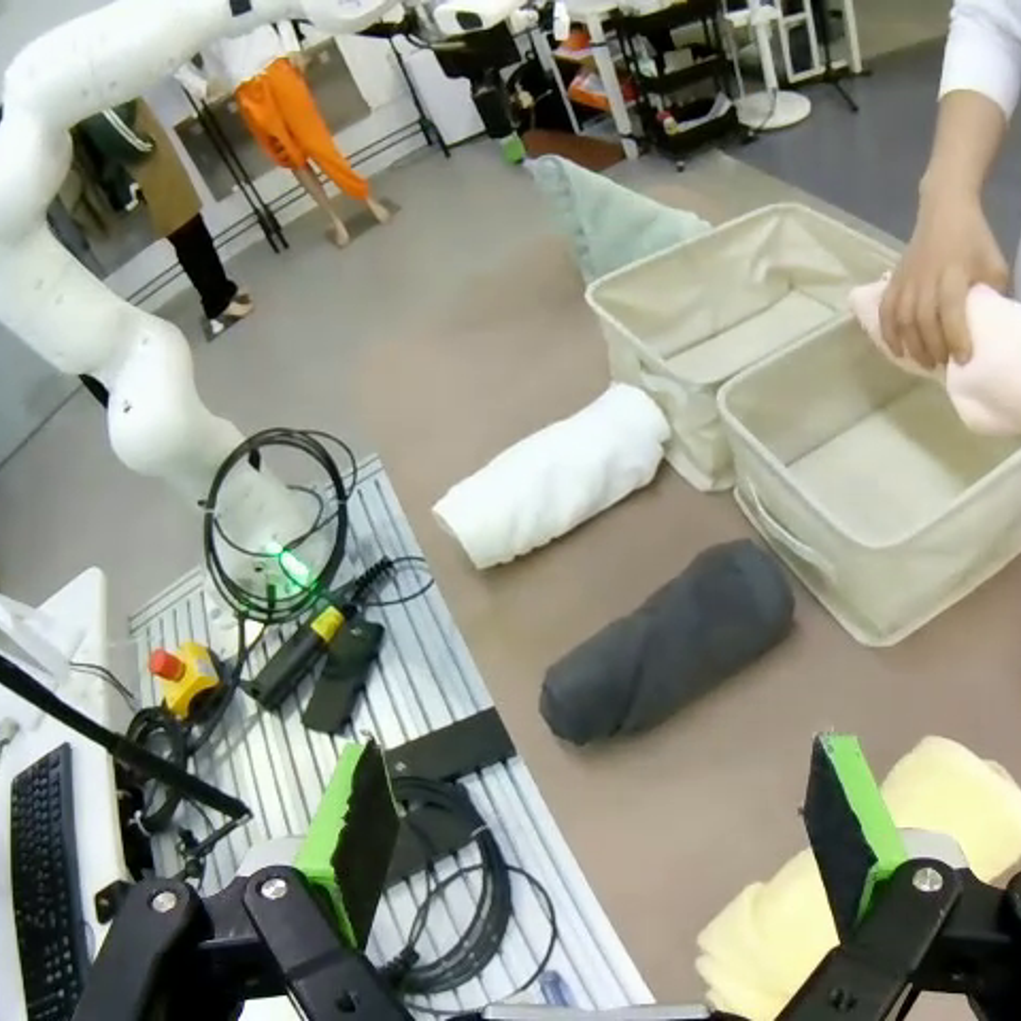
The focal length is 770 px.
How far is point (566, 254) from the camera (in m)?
1.09
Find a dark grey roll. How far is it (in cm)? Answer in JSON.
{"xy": [726, 607], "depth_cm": 57.7}
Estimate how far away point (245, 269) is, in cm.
379.4
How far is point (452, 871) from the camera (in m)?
0.72
